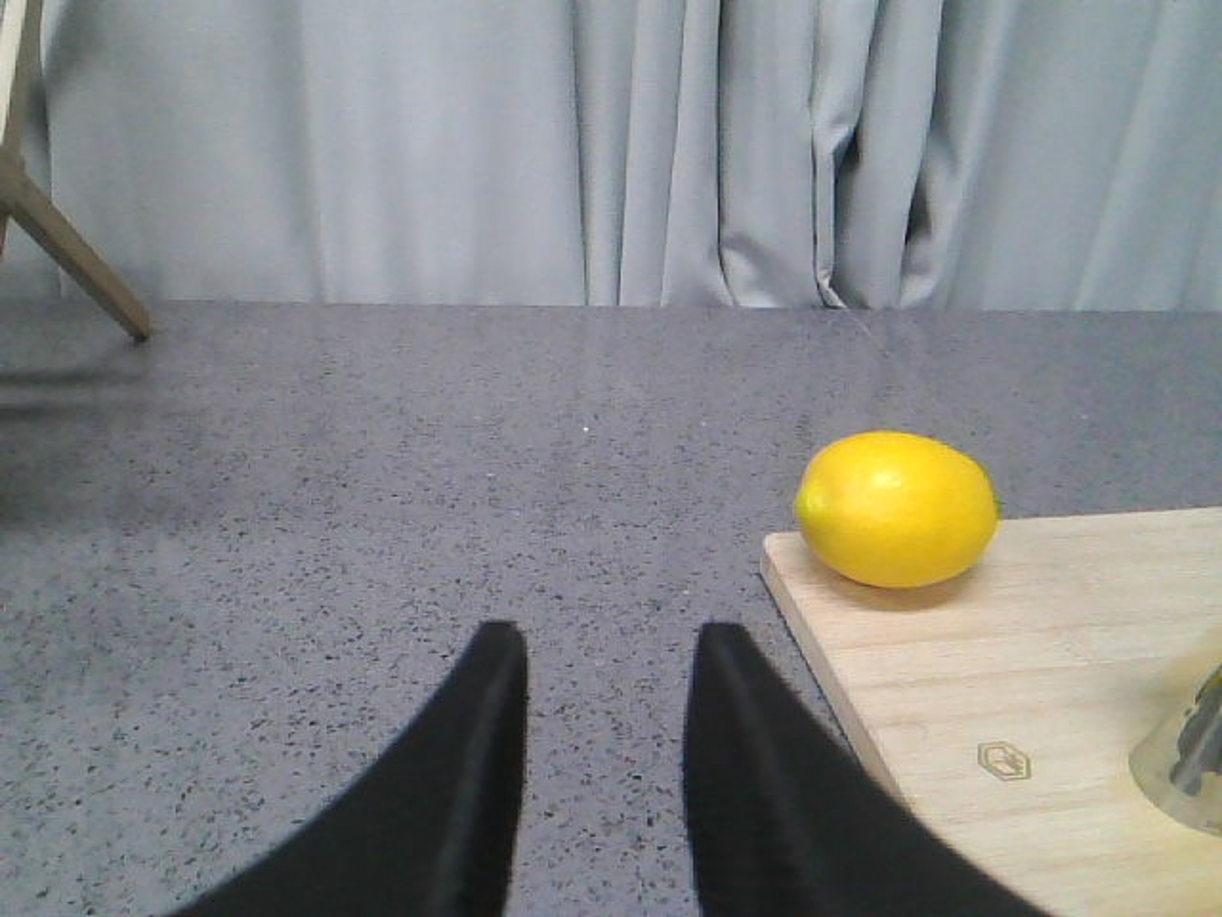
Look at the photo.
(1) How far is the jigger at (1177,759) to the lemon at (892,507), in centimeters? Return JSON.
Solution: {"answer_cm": 12.0}
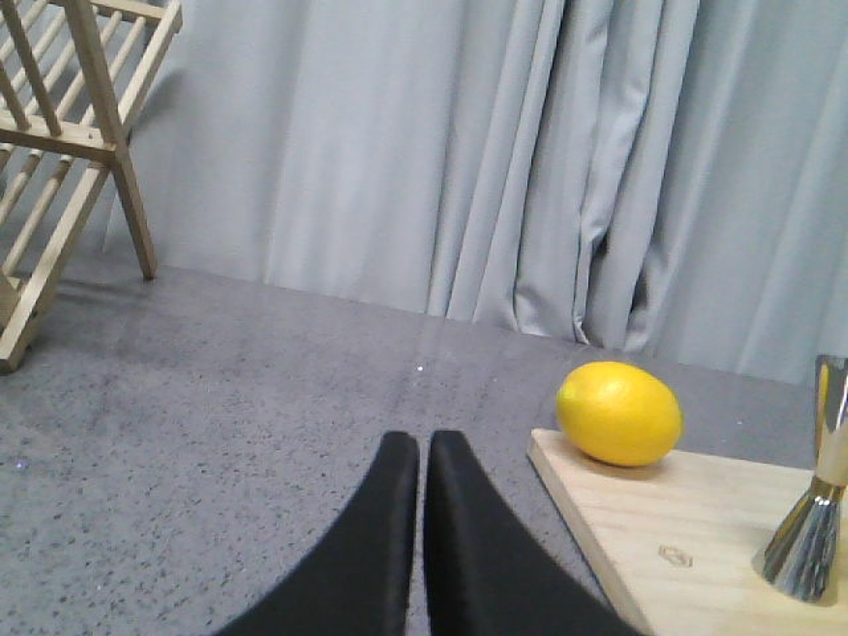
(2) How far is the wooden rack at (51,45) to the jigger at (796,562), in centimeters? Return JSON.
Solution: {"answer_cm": 72.5}
